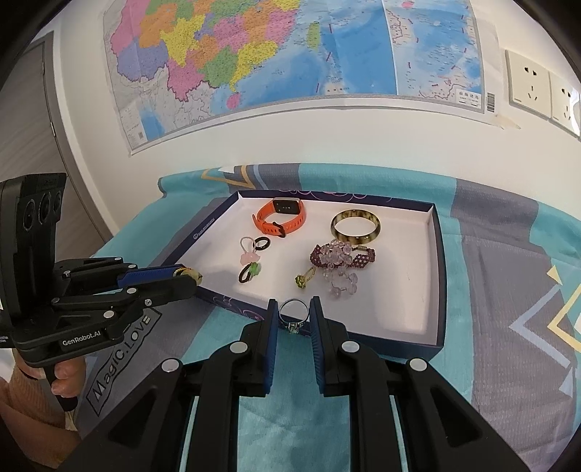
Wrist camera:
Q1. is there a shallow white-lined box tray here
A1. Yes.

